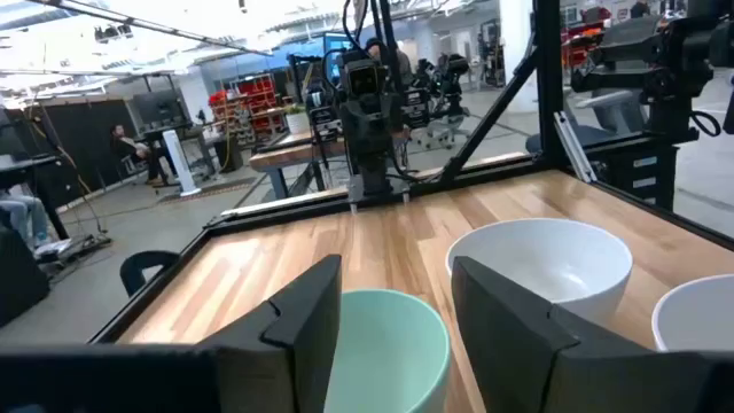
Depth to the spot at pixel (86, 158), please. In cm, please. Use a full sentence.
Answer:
The z-distance from the camera to the spot at pixel (86, 158) is 446.0 centimetres.
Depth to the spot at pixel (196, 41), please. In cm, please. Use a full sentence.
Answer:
The z-distance from the camera to the spot at pixel (196, 41) is 483.5 centimetres.
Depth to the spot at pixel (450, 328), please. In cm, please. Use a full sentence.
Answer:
The z-distance from the camera to the spot at pixel (450, 328) is 37.0 centimetres.
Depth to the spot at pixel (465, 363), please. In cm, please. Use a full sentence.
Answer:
The z-distance from the camera to the spot at pixel (465, 363) is 32.4 centimetres.
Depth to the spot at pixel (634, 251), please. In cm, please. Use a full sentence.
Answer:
The z-distance from the camera to the spot at pixel (634, 251) is 42.5 centimetres.
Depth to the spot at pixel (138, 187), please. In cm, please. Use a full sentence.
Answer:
The z-distance from the camera to the spot at pixel (138, 187) is 537.0 centimetres.
